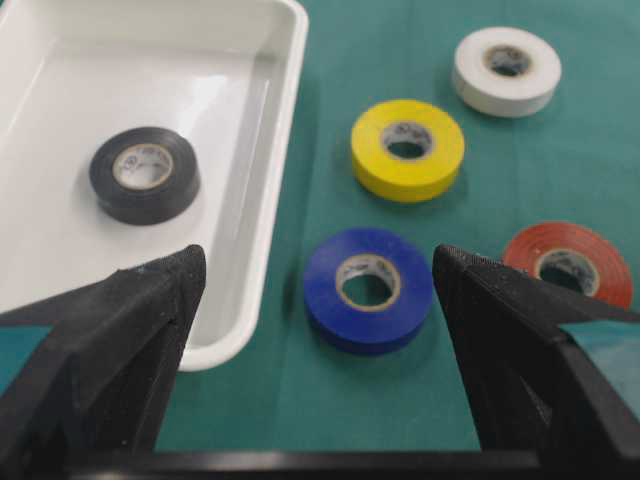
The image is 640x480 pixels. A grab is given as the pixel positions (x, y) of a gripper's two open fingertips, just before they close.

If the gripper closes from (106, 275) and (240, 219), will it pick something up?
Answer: No

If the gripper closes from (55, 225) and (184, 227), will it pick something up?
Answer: No

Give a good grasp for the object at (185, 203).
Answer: [[80, 202], [214, 163]]

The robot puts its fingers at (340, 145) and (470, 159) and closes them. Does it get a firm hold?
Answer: Yes

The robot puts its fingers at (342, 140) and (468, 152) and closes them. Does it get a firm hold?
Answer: Yes

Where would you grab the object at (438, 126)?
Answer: [[340, 142], [470, 166]]

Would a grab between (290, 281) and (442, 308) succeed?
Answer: Yes

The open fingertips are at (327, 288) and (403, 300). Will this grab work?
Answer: No

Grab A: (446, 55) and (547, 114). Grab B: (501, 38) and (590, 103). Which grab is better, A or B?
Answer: A

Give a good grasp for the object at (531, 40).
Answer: [[444, 61], [562, 94]]

